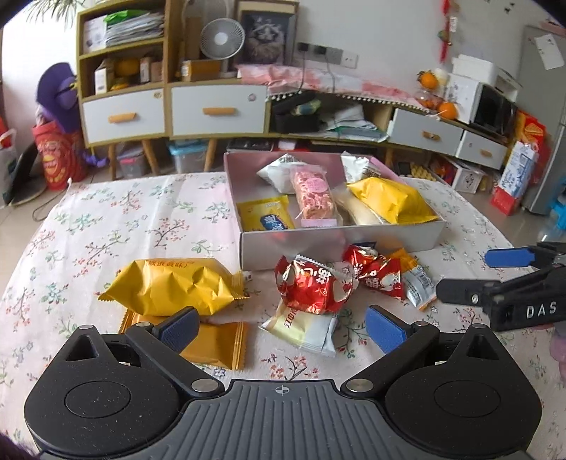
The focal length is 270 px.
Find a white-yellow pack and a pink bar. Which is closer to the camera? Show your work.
White-yellow pack: pixel (304, 329), depth ≈ 19.6 cm
Pink bar: pixel (313, 195), depth ≈ 29.7 cm
Compare the depths: 19.6 < 29.7
Closer to the camera: white-yellow pack
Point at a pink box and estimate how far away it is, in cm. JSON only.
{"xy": [340, 241], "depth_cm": 25.3}
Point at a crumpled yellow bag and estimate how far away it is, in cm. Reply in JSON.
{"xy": [170, 287], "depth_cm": 18.0}
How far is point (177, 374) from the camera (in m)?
0.06
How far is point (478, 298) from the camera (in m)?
0.14
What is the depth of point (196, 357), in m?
0.17
